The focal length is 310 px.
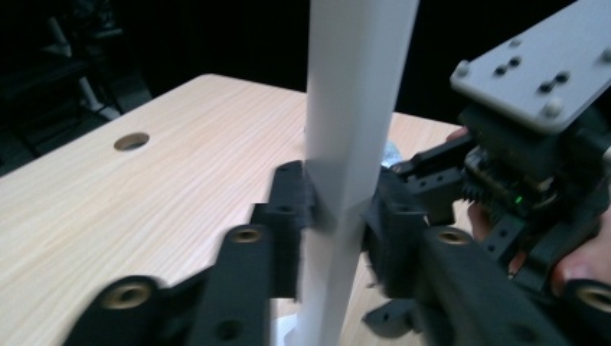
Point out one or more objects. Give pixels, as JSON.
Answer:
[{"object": "post", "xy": [353, 108]}]

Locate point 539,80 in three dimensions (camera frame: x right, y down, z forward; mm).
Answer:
(96, -38, 127)

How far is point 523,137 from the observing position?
0.132 metres

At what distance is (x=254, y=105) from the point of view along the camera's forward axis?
537 millimetres

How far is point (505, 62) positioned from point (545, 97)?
0.087 feet

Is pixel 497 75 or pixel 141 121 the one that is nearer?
pixel 497 75

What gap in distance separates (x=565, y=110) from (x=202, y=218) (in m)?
0.311

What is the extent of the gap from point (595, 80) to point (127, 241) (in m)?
0.365

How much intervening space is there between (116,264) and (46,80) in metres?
1.354

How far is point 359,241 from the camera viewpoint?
92mm

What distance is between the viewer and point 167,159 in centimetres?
42.2

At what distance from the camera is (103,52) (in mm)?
2093

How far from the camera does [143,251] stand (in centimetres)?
30.4

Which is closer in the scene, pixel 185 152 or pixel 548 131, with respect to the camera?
pixel 548 131

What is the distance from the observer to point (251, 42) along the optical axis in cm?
115.7

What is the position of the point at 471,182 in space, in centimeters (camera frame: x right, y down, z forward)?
(9.4, 0.5, 17.6)

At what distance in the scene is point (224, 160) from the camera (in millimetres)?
416

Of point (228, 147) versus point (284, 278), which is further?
point (228, 147)
